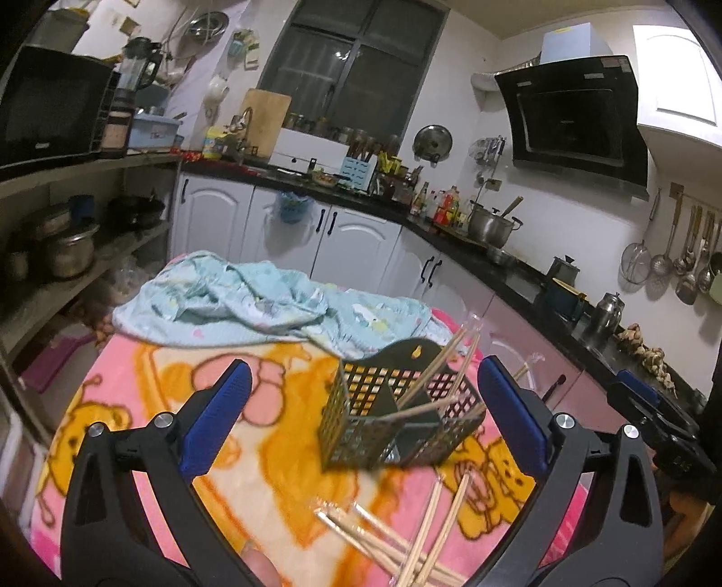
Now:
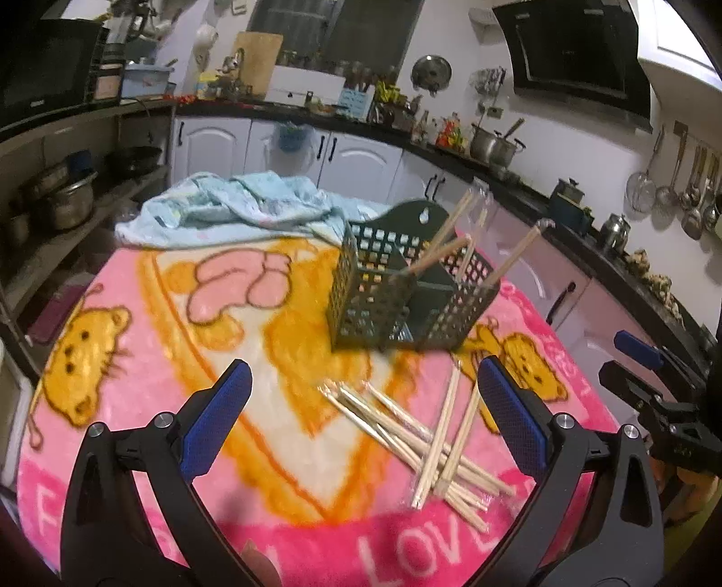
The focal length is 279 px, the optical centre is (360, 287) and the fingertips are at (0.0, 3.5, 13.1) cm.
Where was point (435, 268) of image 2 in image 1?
[422, 414]
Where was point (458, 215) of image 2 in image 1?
[451, 348]
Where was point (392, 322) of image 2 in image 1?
[382, 447]
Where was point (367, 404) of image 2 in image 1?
[353, 523]
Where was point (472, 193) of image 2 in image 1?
[467, 329]
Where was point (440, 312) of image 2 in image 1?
[426, 441]
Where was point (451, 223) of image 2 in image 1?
[443, 357]
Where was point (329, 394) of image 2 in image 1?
[319, 513]
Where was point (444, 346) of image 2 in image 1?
[429, 461]
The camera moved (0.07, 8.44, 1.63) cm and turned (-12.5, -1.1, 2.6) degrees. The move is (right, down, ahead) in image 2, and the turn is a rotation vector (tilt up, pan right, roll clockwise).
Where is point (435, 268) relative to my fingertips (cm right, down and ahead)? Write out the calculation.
Same point in image 1: (422, 414)
Lens distortion: too large to triangulate
Depth by eye ≈ 31.4 cm
Right of the camera ≈ 8.7 cm
Down from the camera ≈ -2.2 cm
Offset = (right, down, depth) - fingertips = (8.7, -2.2, 31.4) - (0.0, 3.5, 13.1) = (8.7, -5.7, 18.3) cm
Between the fingers? no
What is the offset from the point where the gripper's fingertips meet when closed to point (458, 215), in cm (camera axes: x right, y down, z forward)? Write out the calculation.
Same point in image 1: (451, 348)
Lens distortion: too large to triangulate
Depth by eye ≈ 30.3 cm
Right of the camera ≈ 11.4 cm
Down from the camera ≈ -8.5 cm
Offset = (right, down, depth) - fingertips = (11.4, -8.5, 30.3) - (0.0, 3.5, 13.1) = (11.4, -12.0, 17.2) cm
Between the fingers? no
